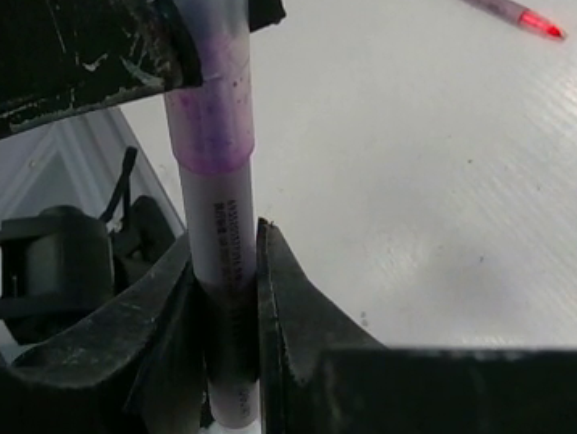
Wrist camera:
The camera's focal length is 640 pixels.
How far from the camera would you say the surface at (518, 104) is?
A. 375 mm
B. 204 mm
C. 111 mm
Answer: A
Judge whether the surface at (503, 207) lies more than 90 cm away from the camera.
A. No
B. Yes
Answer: A
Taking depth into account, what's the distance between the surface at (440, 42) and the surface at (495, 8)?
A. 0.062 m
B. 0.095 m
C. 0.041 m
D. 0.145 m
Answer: C
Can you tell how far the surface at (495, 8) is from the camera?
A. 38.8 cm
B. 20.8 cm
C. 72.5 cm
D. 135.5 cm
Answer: A
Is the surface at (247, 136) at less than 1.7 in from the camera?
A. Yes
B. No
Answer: B
